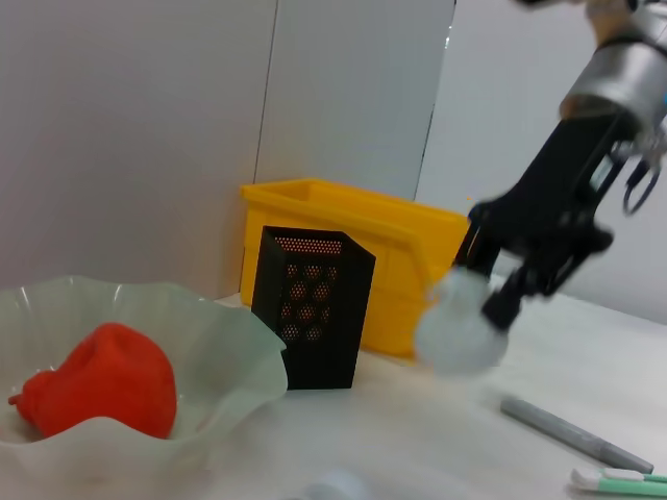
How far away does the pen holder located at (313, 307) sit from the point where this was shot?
The pen holder located at (313, 307) has a depth from the camera of 46.7 cm.
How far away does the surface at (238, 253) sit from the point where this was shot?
The surface at (238, 253) has a depth from the camera of 65.4 cm.
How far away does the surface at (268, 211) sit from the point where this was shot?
The surface at (268, 211) has a depth from the camera of 59.7 cm.
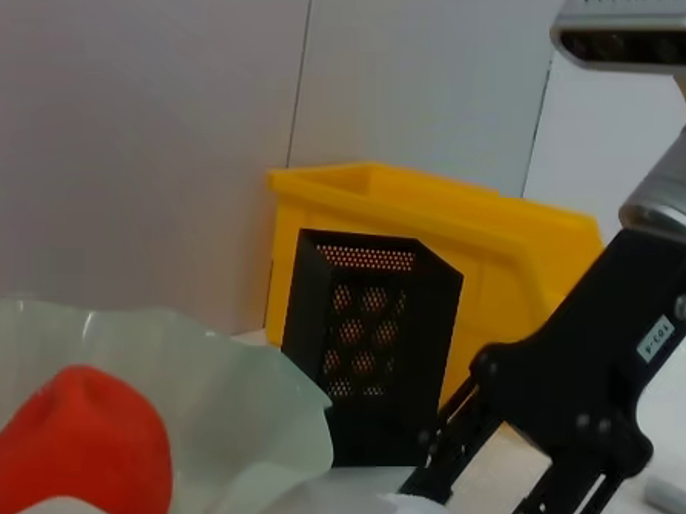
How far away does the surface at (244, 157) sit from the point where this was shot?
The surface at (244, 157) has a depth from the camera of 61.5 cm.
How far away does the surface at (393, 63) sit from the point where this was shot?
The surface at (393, 63) has a depth from the camera of 72.6 cm.
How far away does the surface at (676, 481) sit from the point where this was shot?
The surface at (676, 481) has a depth from the camera of 53.6 cm.
